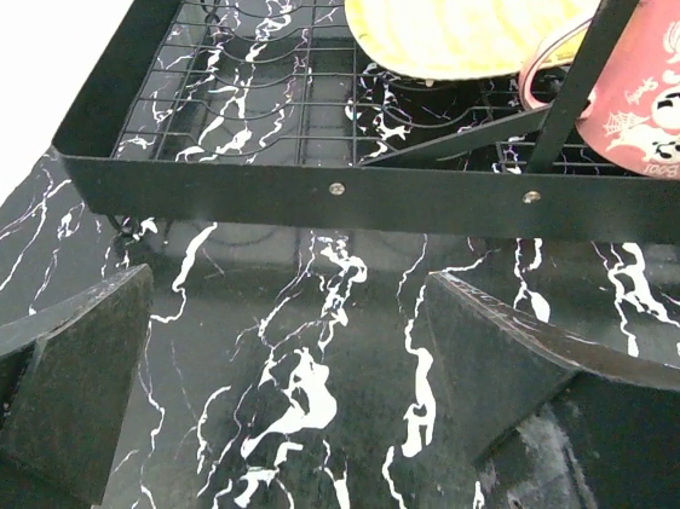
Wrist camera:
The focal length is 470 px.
<question>Figure out the distance from the fingertips to the pink mug.</question>
<answer>22.8 cm.</answer>
